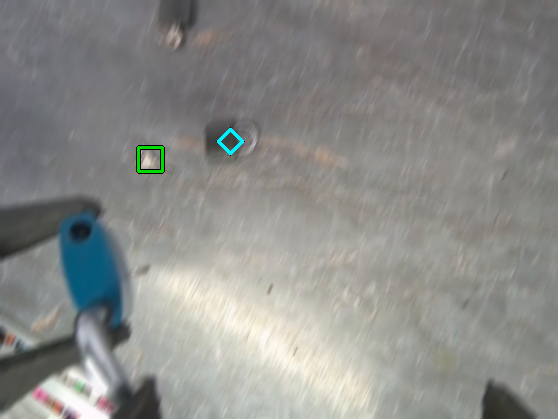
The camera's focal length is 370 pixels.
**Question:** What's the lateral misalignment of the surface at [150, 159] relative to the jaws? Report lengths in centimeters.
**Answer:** The left/right displacement of the surface at [150, 159] relative to the tool tip is 17.0cm to the left.

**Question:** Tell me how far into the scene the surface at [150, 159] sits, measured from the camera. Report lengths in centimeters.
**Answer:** In this image, the depth of the surface at [150, 159] is roughly 37.8cm.

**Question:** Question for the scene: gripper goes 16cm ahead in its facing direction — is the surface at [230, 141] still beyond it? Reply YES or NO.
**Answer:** YES

